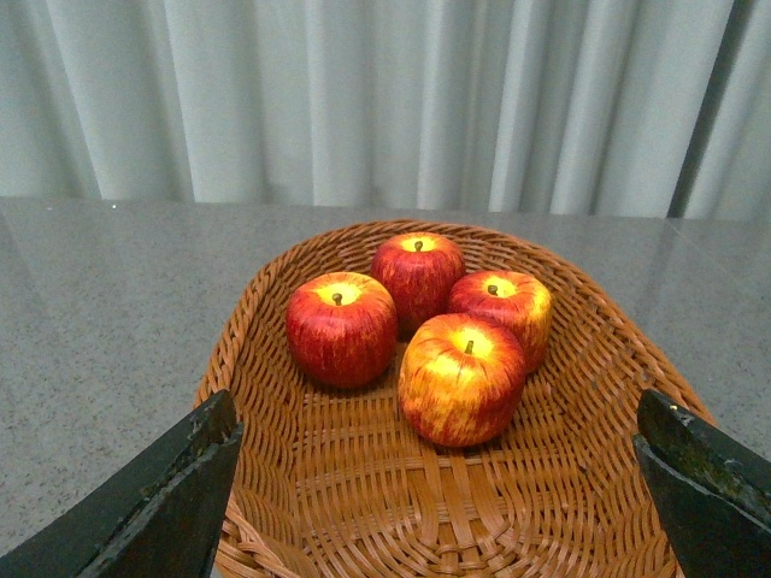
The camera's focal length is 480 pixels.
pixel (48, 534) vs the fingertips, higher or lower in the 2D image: Lower.
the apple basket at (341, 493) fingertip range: 166 mm.
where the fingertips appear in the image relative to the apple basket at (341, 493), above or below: Above.
